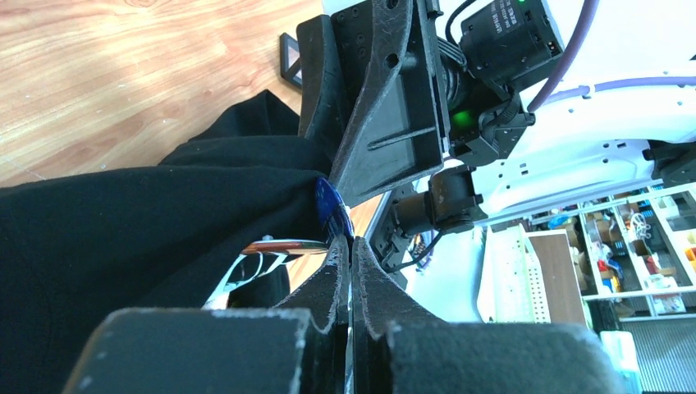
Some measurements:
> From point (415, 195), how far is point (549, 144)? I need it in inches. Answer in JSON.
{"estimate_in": 9.4}
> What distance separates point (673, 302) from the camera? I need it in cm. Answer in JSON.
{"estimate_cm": 369.2}
